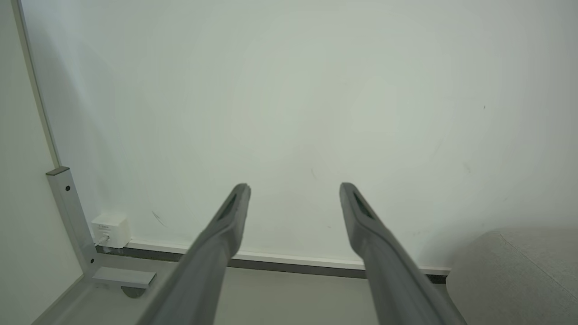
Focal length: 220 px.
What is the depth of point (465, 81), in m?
0.521
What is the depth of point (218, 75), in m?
0.535
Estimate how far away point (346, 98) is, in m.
0.546
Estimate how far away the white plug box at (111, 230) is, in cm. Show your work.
True size ≈ 10.9 cm
Edge pixels: (108, 213), (114, 247)
Apparent size = √((114 − 108)² + (247 − 213)²) = 35 px
Depth = focal length × true size ÷ apparent size = 220 × 10.9 ÷ 35 = 68.5 cm
